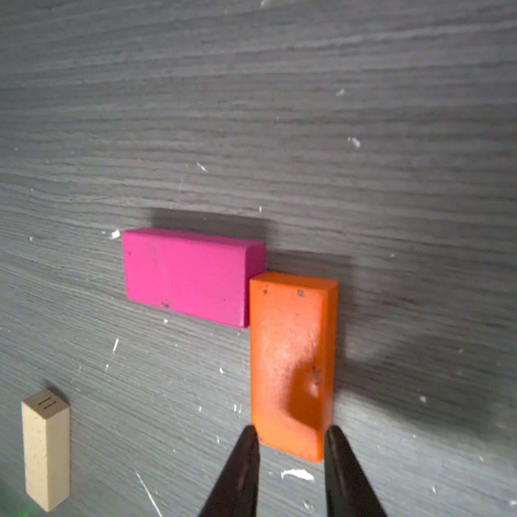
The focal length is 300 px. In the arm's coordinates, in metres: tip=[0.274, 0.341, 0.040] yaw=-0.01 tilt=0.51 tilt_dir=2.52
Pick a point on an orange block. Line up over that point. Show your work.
Orange block: pixel (291, 360)
Spot straight below the gripper: (307, 426)
Gap right in the image ≈ -0.005 m
Gap up in the image ≈ 0.021 m
Image right, in the arm's axes = (cos(yaw), sin(yaw)) = (cos(-0.01), sin(-0.01)) = (1.000, -0.010)
Image up, in the arm's axes = (-sin(yaw), cos(yaw)) = (0.010, 1.000)
Move = gap right * image right + gap up * image up = -0.005 * (1.000, -0.010) + 0.021 * (0.010, 1.000) = (-0.005, 0.021) m
Target = tip + move = (0.274, 0.341) + (-0.005, 0.021) = (0.269, 0.362) m
Distance to move = sqrt((-0.005)^2 + 0.021^2) = 0.022 m
Lined up before moving (within 0.02 m)? 0.022 >= 0.02, so no
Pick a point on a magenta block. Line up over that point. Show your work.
Magenta block: pixel (186, 277)
Spot straight below the gripper: (307, 426)
Gap right in the image ≈ -0.049 m
Gap up in the image ≈ 0.044 m
Image right, in the arm's axes = (cos(yaw), sin(yaw)) = (cos(-0.01), sin(-0.01)) = (1.000, -0.010)
Image up, in the arm's axes = (-sin(yaw), cos(yaw)) = (0.010, 1.000)
Move = gap right * image right + gap up * image up = -0.049 * (1.000, -0.010) + 0.044 * (0.010, 1.000) = (-0.049, 0.044) m
Target = tip + move = (0.274, 0.341) + (-0.049, 0.044) = (0.225, 0.385) m
Distance to move = sqrt((-0.049)^2 + 0.044^2) = 0.066 m
Lined up before moving (within 0.02 m)? 0.066 >= 0.02, so no
